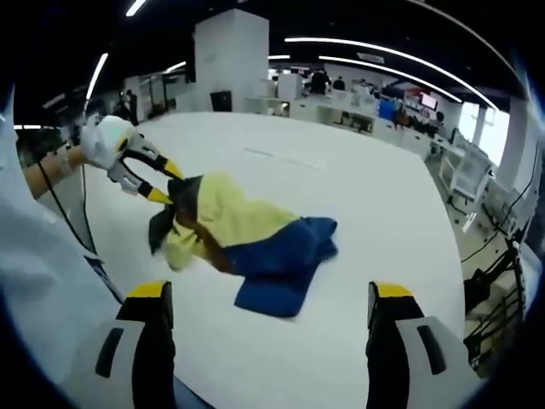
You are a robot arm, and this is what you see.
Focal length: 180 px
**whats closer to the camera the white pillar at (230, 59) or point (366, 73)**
The white pillar at (230, 59) is nearer the lens.

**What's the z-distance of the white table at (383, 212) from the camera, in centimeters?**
About 36.2 cm.

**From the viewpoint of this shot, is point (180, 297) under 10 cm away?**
No

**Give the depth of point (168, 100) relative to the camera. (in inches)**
211.7 in from the camera.

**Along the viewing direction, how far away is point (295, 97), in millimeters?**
Maybe 2225 mm.

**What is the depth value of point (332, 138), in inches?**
Looks like 30.5 in.

